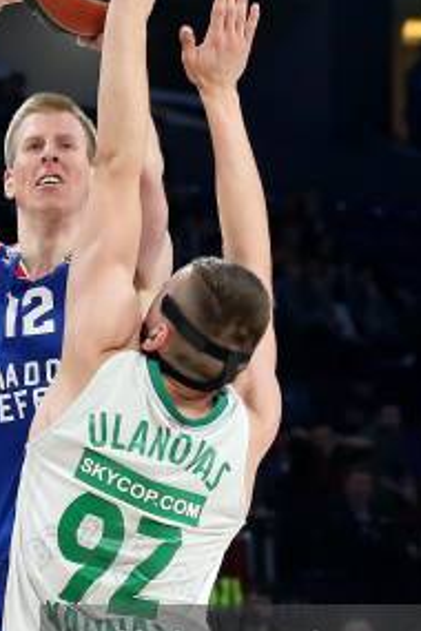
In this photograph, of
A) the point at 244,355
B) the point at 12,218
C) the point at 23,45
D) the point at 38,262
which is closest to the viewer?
the point at 244,355

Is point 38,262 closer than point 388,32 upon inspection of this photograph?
Yes

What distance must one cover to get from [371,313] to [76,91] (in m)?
5.00

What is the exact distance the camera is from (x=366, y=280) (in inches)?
929

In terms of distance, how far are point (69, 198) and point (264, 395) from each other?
1.05 m

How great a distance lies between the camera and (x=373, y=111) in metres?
28.7

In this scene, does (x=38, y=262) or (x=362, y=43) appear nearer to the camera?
(x=38, y=262)

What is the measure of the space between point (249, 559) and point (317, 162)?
425 inches

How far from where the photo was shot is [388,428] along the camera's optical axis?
20089 mm

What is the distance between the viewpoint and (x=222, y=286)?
4.59 m

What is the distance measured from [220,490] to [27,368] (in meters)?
1.09

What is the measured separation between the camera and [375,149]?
2686 cm

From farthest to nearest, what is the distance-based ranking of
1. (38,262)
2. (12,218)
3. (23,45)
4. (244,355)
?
1. (23,45)
2. (12,218)
3. (38,262)
4. (244,355)

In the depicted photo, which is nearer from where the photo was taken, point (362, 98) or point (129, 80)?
point (129, 80)

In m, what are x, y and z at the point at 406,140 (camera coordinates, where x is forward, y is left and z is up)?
(27.61, -2.17, 1.93)

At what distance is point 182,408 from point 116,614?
0.41 m

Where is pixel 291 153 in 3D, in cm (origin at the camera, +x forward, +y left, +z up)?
(2642, -86, 171)

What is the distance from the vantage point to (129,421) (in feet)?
15.1

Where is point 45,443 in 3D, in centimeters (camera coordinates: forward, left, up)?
(467, 31, -24)

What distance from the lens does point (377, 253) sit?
82.7 feet

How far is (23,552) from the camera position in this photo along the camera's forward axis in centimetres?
471

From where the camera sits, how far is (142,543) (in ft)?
15.3

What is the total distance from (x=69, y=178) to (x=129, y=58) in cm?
105
